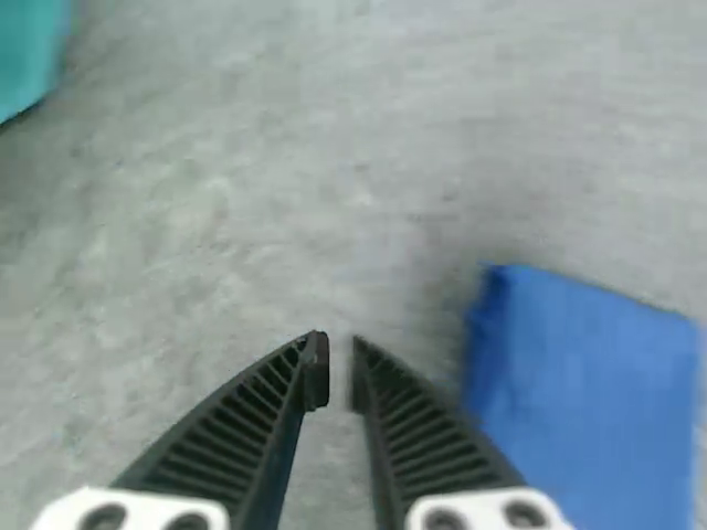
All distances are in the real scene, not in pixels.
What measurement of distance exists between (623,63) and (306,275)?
240 mm

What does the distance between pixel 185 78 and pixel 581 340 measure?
235 millimetres

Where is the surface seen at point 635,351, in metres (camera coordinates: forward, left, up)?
(0.266, -0.144, -0.046)

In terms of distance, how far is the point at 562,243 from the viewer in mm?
286

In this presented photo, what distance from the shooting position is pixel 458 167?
0.275m

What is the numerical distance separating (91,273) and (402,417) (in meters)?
0.181

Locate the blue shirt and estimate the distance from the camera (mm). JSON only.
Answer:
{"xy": [586, 409], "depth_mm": 254}

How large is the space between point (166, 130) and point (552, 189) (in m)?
0.210

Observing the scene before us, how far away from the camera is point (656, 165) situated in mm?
309

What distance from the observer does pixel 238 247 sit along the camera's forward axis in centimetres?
24.1

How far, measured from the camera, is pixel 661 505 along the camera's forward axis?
0.853 feet

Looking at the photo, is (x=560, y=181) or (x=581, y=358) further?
(x=560, y=181)

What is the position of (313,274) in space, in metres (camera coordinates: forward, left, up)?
(0.249, 0.026, -0.004)

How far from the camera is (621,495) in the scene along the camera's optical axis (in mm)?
256

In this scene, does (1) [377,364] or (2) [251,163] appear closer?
(1) [377,364]

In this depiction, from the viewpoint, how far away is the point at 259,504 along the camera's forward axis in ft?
0.268

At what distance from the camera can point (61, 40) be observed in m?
0.232
